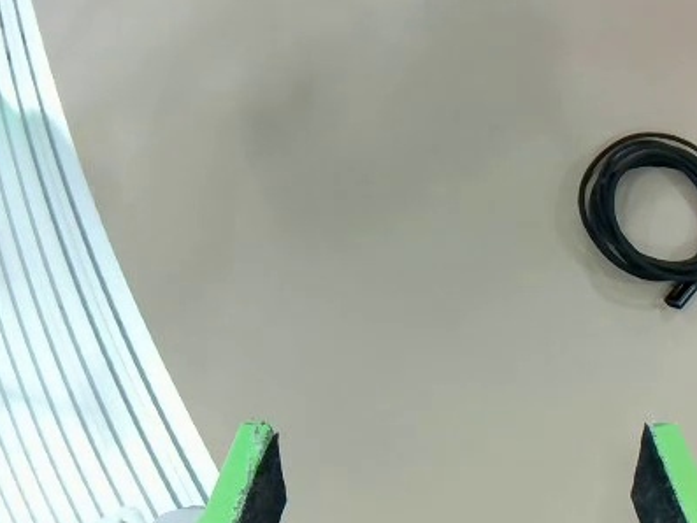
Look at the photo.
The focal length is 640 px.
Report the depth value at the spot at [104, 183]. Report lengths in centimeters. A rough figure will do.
~54 centimetres
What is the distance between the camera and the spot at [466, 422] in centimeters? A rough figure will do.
~44 centimetres
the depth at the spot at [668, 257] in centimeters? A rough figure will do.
~45 centimetres
